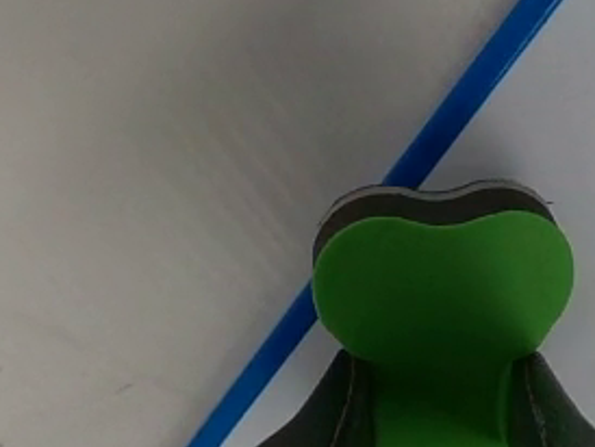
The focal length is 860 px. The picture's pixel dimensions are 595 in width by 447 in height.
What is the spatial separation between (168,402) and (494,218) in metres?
0.101

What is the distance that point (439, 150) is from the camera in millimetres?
157

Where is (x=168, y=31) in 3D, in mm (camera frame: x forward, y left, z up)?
(168, 23, 36)

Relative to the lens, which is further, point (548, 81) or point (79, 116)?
point (79, 116)

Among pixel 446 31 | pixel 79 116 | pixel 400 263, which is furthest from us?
pixel 79 116

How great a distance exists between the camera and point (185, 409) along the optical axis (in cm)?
19.7

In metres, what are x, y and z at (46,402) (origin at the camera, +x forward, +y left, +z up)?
(0.208, 0.057, -0.042)

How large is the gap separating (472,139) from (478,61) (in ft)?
0.047

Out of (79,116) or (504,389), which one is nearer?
(504,389)

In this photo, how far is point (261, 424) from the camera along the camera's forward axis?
192 mm

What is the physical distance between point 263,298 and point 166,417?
41mm

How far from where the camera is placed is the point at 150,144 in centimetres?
17.7

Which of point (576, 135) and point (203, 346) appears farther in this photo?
point (203, 346)

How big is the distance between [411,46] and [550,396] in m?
0.070

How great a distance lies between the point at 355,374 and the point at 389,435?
0.020m

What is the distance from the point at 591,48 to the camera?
14.3 cm

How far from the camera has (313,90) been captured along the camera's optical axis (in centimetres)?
16.2

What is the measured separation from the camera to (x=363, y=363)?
135mm

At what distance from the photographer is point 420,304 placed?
13.2 centimetres

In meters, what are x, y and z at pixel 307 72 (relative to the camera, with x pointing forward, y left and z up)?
(0.161, -0.002, 0.028)

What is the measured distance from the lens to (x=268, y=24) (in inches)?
6.32

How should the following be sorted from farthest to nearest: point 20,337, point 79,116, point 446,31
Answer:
1. point 20,337
2. point 79,116
3. point 446,31
